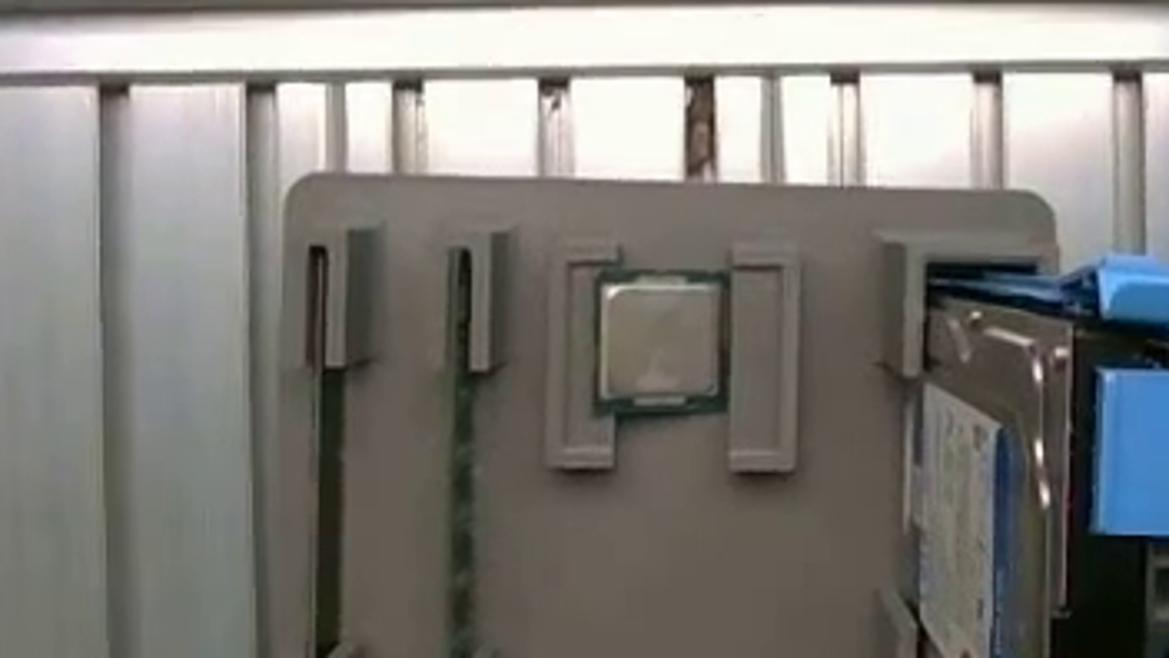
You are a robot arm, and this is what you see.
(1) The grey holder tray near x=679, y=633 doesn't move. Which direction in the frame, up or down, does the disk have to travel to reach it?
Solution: down
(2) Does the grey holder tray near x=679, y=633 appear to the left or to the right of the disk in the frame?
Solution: left
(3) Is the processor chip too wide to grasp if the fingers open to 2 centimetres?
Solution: yes
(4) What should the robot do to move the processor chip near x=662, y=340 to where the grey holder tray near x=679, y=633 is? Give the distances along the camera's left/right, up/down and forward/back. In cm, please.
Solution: 0.4 centimetres to the right, 8.0 centimetres down, 0.8 centimetres forward
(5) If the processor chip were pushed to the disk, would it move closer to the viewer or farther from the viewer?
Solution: closer
